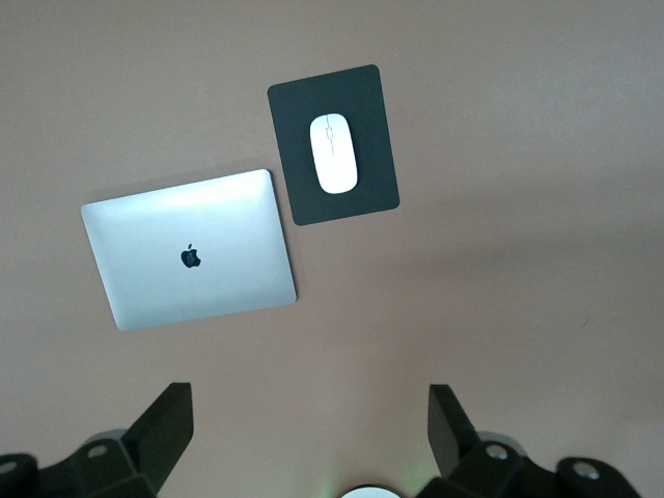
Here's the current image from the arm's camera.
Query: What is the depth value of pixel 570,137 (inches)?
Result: Pixel 570,137 is at a depth of 22.9 in.
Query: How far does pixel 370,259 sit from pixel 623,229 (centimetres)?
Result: The estimated distance from pixel 370,259 to pixel 623,229 is 38.5 cm.
